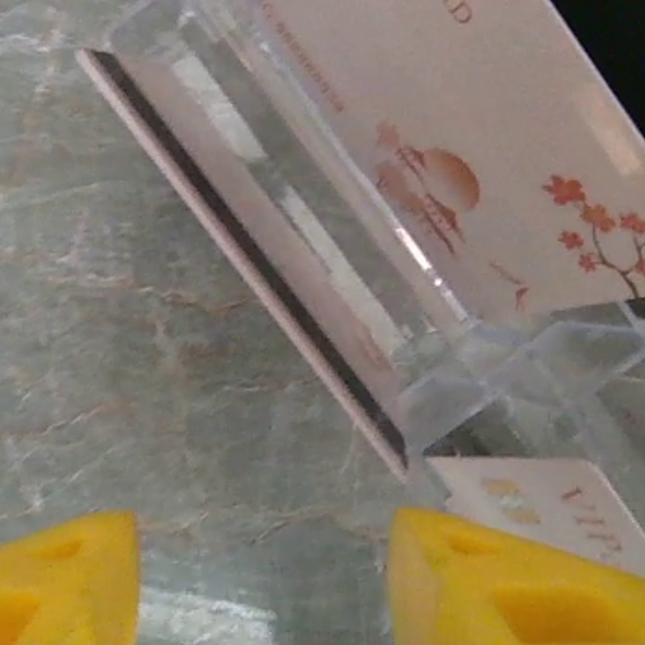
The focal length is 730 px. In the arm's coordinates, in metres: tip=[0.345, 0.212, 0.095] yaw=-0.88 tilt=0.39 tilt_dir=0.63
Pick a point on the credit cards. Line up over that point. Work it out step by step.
Credit cards: at (456, 71)
Where the gripper would land: (254, 398)
Gap right in the picture ≈ 0.030 m
Gap up in the picture ≈ 0.063 m
Picture right, in the arm's axes = (cos(yaw), sin(yaw)) = (cos(-0.88), sin(-0.88)) = (0.637, -0.771)
Picture up, in the arm's axes = (-sin(yaw), cos(yaw)) = (0.771, 0.637)
Move = gap right × picture right + gap up × picture up = 0.030 × (0.637, -0.771) + 0.063 × (0.771, 0.637) = (0.068, 0.017) m
Goal = tip + move = (0.345, 0.212) + (0.068, 0.017) = (0.413, 0.229) m
Distance to move = √(0.068² + 0.017²) = 0.070 m
Already lined up (within 0.02 m)? 0.070 ≥ 0.02, so no
